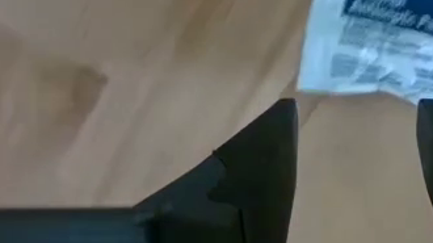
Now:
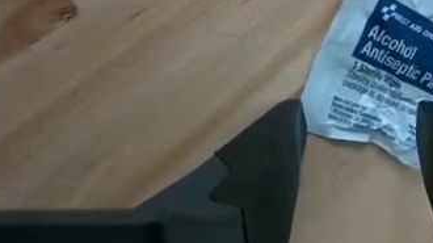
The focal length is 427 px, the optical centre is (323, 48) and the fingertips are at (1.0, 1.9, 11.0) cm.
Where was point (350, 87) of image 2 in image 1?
[348, 44]
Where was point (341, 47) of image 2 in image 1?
[330, 10]
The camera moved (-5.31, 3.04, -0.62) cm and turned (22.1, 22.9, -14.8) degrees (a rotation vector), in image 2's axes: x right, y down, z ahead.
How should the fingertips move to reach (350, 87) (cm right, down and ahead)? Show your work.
In image 1: (348, 44)
Lens distortion: small
With the camera's turn undone = (348, 44) rotated by (-22.1, -22.9, 14.8) degrees = (142, 206)
Parallax in x = 142 − 350 = -208 px
Pixels from centre = 142 − 323 = -181 px
Depth = (focal length × move right − pixels from centre × move ahead) / parallax = (427 × (-5.31) − (-181) × (-0.62)) / (-208) = (-2267.37 − 112.22) / (-208) = -2379.59 / (-208) = 11.4 cm
Right of the camera = (x − centre x) × depth / focal length = (350 − 323) × 11.4 / 427 = 0.7 cm
Down from the camera = (y − centre y) × depth / focal length = (87 − 48) × 11.4 / 427 = 1.0 cm
Offset = (right, down, depth) − fingertips = (0.7, 1.0, 11.4) − (1.0, 1.9, 11.0) = (-0.3, -0.9, 0.4) cm
Would closing now pinch that exact spot? maybe
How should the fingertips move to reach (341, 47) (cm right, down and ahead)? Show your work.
In image 1: (330, 10)
Lens distortion: small
With the camera's turn undone = (330, 10) rotated by (-22.1, -22.9, 14.8) degrees = (135, 162)
Parallax in x = 135 − 341 = -206 px
Pixels from centre = 135 − 323 = -188 px
Depth = (focal length × move right − pixels from centre × move ahead) / parallax = (427 × (-5.31) − (-188) × (-0.62)) / (-206) = (-2267.37 − 116.56) / (-206) = -2383.93 / (-206) = 11.6 cm
Right of the camera = (x − centre x) × depth / focal length = (341 − 323) × 11.6 / 427 = 0.5 cm
Down from the camera = (y − centre y) × depth / focal length = (47 − 48) × 11.6 / 427 = 0.0 cm
Offset = (right, down, depth) − fingertips = (0.5, 0.0, 11.6) − (1.0, 1.9, 11.0) = (-0.5, -1.9, 0.6) cm
Would closing now pinch that exact spot? maybe
